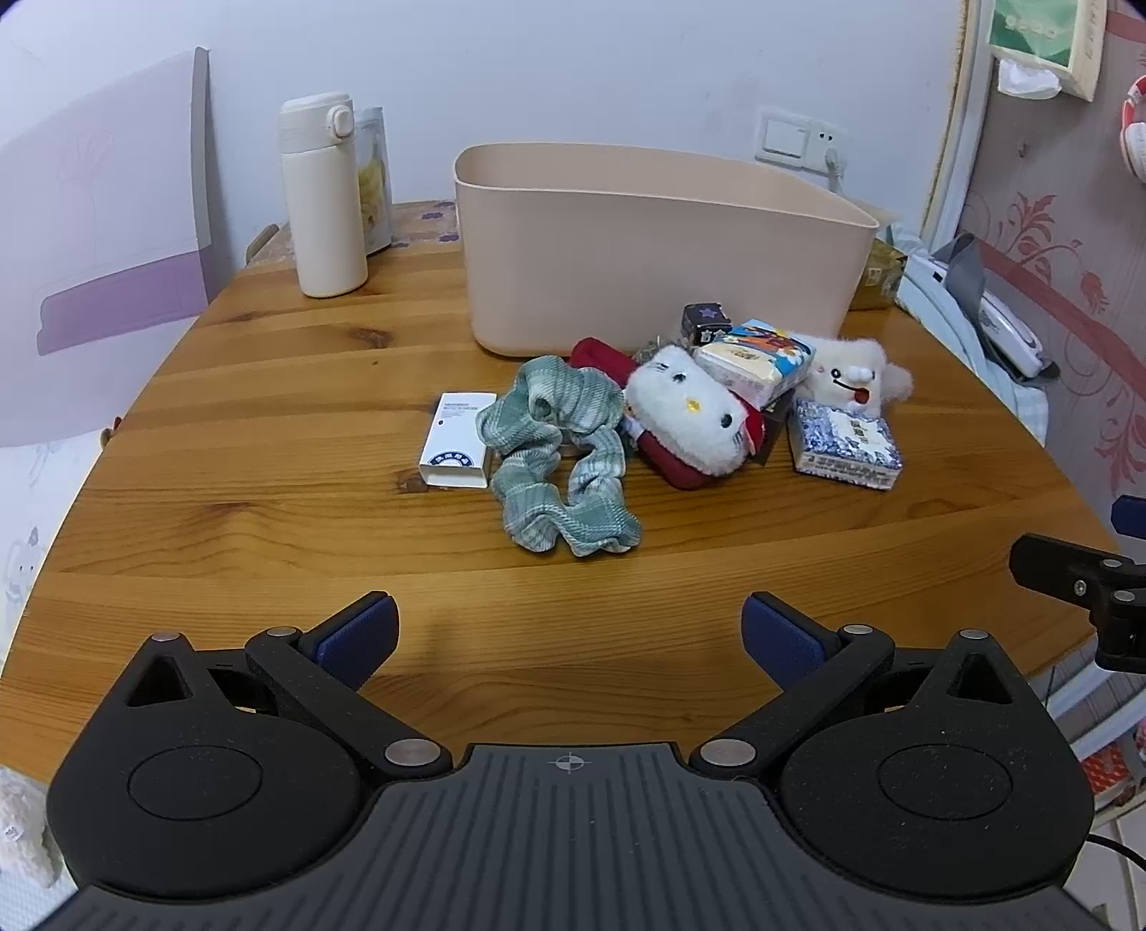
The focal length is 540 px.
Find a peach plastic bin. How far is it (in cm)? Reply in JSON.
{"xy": [579, 240], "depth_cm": 27.8}
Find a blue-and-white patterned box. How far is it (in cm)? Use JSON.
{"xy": [833, 444], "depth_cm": 26.9}
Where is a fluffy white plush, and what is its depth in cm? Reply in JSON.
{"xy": [678, 402], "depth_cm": 24.0}
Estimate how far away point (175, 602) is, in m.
0.193
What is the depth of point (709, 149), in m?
0.660
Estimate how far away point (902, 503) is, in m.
0.270
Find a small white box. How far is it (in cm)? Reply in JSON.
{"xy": [455, 457], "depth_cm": 25.5}
